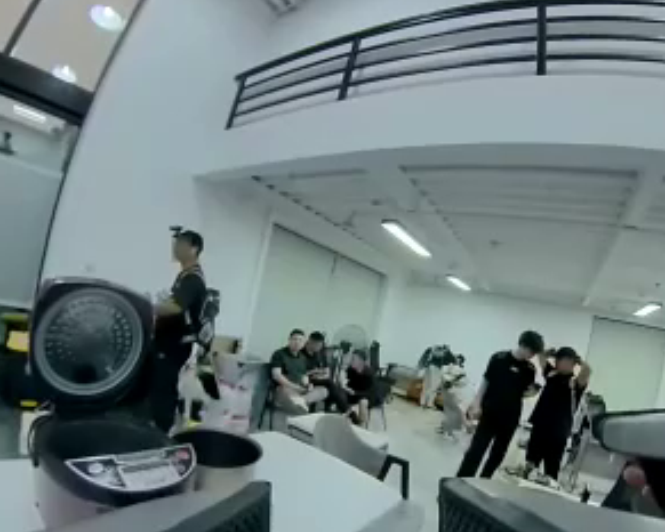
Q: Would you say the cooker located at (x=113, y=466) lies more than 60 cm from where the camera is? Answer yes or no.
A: No
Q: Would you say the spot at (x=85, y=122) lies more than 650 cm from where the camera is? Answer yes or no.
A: No
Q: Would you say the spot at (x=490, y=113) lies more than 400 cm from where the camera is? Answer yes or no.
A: No
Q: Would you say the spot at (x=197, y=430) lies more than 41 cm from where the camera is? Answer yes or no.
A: Yes
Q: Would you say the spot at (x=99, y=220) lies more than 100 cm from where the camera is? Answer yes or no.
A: Yes
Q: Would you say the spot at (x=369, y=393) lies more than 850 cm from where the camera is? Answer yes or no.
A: No
